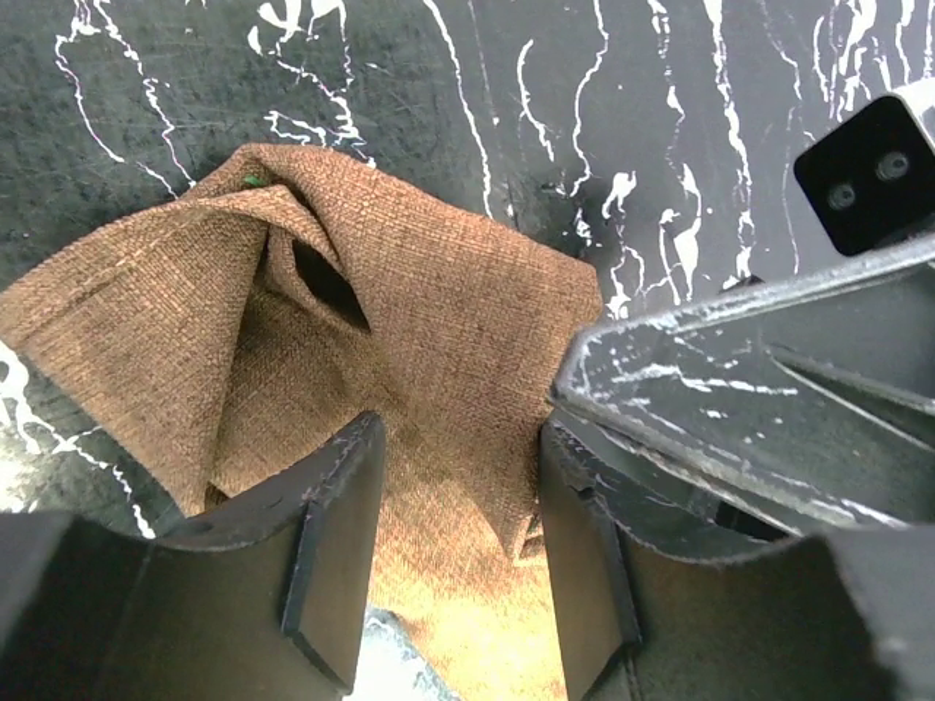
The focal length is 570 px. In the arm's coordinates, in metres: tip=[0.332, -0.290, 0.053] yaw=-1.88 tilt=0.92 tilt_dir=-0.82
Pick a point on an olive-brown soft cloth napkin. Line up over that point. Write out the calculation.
Olive-brown soft cloth napkin: at (228, 322)
Going straight down, the gripper lands at: (462, 429)
Gap right in the picture ≈ -0.053 m
Gap up in the picture ≈ 0.028 m
Picture right, in the arm's axes = (cos(yaw), sin(yaw)) = (cos(-1.88), sin(-1.88)) = (-0.304, -0.953)
Picture up, in the arm's axes = (-sin(yaw), cos(yaw)) = (0.953, -0.304)
Move = gap right × picture right + gap up × picture up = -0.053 × (-0.304, -0.953) + 0.028 × (0.953, -0.304) = (0.043, 0.042) m
New position = tip + move = (0.332, -0.290) + (0.043, 0.042) = (0.375, -0.248) m
Length of the move = √(0.043² + 0.042²) = 0.060 m
Lined up already (within 0.02 m)? 0.060 ≥ 0.02, so no
